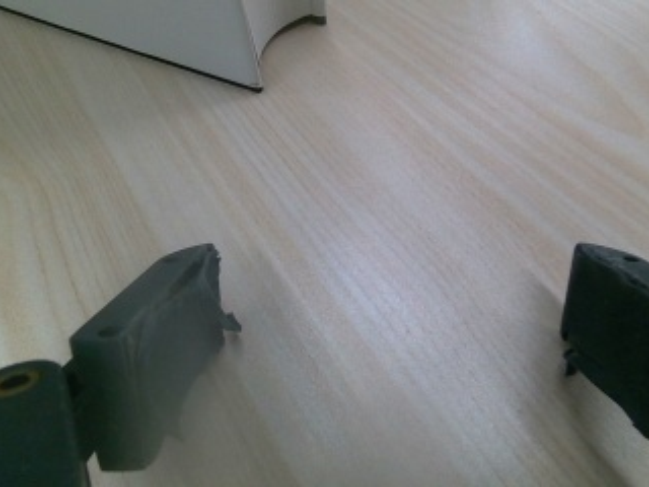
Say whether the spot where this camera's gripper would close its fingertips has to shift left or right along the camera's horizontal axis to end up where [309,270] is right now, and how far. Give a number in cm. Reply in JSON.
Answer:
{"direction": "left", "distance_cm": 2.0}

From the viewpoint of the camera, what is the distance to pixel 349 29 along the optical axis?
6.14 inches

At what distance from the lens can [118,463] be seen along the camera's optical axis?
0.067 meters

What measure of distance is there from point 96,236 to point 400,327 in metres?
0.084

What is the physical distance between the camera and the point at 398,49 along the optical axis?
0.149 metres

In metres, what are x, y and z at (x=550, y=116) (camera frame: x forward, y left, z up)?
(0.131, -0.070, 0.039)

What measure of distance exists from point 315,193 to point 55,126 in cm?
8.6

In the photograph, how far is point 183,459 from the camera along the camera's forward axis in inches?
3.68

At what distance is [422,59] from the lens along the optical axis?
146 mm

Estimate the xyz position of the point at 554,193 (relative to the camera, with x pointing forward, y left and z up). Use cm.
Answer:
(11.8, -6.4, 1.4)

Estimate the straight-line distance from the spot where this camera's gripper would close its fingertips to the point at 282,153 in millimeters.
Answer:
47

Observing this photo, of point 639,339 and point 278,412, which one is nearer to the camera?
point 639,339

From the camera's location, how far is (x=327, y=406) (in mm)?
96

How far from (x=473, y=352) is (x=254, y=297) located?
0.176 ft

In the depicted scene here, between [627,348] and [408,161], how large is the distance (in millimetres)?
76

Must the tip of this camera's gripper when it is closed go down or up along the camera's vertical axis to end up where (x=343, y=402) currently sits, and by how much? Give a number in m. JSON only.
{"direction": "down", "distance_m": 0.028}

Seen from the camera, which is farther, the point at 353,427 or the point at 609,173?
the point at 609,173

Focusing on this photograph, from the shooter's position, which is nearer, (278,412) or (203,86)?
(278,412)

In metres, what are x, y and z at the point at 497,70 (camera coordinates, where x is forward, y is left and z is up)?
(0.142, -0.057, 0.057)

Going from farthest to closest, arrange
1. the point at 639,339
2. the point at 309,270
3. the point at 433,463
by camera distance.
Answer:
the point at 309,270
the point at 433,463
the point at 639,339

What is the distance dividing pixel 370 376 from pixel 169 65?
12.2 centimetres

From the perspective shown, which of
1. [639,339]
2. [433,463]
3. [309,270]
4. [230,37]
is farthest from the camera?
[230,37]

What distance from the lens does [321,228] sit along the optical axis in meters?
0.118

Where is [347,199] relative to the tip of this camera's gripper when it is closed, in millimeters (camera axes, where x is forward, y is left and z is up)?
(10, 9, 18)

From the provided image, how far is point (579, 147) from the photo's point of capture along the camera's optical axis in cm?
12.5

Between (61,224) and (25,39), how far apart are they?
86mm

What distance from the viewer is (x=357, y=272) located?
0.111 meters
